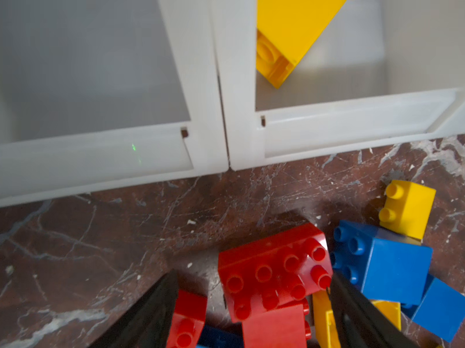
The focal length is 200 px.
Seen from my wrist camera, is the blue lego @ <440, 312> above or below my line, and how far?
Approximately 5.3 centimetres down.

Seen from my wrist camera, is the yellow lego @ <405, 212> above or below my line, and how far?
Approximately 1.1 centimetres up.

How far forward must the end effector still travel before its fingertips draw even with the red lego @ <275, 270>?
That'd be 1.5 centimetres.

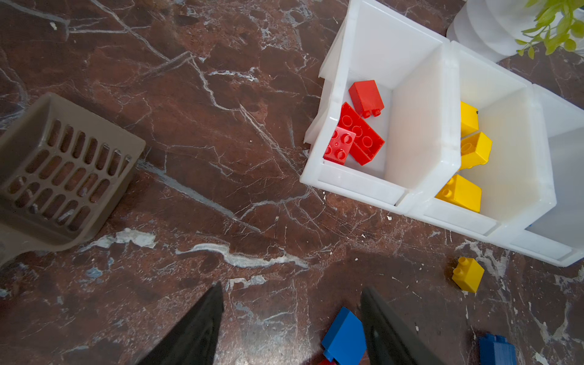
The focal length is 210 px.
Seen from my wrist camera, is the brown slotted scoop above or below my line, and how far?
Approximately 2.5 centimetres up.

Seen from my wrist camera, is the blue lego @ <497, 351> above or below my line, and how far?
Approximately 17.3 centimetres down.

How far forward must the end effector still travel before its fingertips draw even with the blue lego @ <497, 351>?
That'd be 6.0 centimetres.

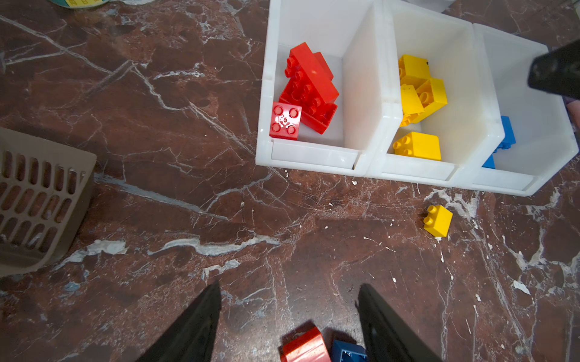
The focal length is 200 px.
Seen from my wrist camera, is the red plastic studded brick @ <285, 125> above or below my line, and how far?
Approximately 3.9 centimetres up.

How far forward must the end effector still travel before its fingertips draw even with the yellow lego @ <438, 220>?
That'd be 13.8 centimetres.

